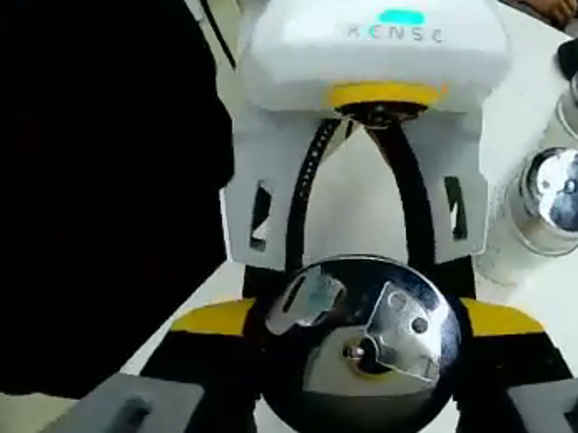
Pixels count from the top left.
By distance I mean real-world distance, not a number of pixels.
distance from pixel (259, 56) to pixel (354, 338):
7.5 cm
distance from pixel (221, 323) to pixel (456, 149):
10.2 cm
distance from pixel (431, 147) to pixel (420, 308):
6.1 cm
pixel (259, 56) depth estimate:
6.4 cm
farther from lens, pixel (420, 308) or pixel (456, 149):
pixel (456, 149)
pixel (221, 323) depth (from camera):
10.0 cm
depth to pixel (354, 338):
9.3 cm
